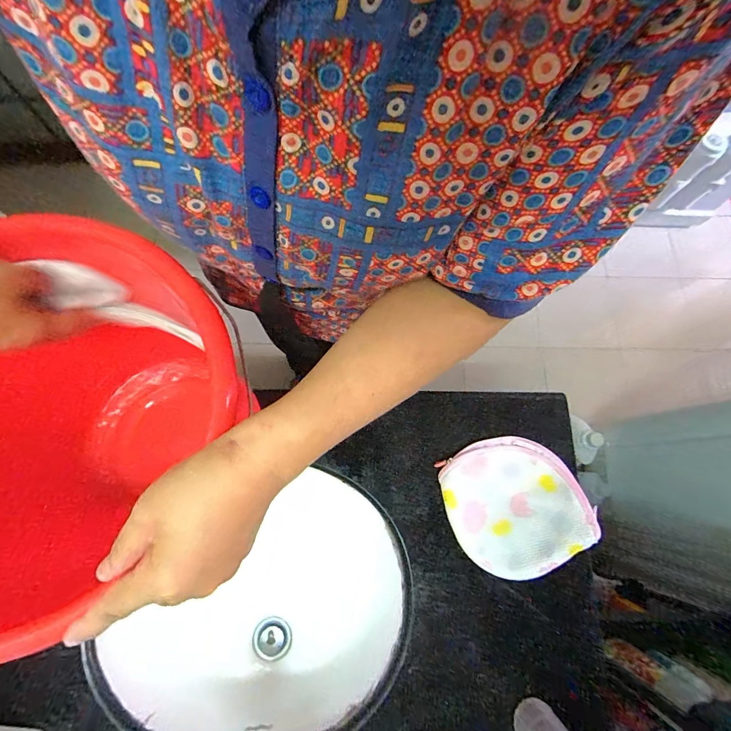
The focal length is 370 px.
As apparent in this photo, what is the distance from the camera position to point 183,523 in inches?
8.26

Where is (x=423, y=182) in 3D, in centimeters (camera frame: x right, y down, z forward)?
(2.9, -9.3, 18.8)

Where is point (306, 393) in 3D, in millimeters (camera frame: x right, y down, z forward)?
(-41, 19, 256)

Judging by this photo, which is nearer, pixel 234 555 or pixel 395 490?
pixel 234 555

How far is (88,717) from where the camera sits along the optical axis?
1.583 feet

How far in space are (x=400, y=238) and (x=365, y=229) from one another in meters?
0.022

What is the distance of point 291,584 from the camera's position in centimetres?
62.0

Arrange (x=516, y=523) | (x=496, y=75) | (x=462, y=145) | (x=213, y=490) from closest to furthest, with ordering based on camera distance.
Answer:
(x=496, y=75)
(x=462, y=145)
(x=213, y=490)
(x=516, y=523)

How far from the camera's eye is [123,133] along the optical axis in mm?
187

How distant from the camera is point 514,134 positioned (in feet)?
0.555

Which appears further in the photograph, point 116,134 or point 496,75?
point 116,134

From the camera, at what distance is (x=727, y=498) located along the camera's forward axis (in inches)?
26.53

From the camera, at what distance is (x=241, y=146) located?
19.5cm

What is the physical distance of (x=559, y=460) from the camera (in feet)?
1.712

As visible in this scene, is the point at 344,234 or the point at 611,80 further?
the point at 344,234

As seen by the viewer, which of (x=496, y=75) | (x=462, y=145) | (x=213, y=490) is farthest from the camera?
(x=213, y=490)

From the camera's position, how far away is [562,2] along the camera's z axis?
13.4 centimetres

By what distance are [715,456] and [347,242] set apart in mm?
995

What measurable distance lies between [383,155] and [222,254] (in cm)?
16.0

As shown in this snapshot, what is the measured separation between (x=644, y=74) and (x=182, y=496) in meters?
0.304

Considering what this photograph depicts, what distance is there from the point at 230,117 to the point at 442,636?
0.591 metres

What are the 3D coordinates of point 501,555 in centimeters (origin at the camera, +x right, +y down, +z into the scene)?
(18.2, 25.3, 49.3)

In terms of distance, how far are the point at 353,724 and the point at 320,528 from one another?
235 millimetres
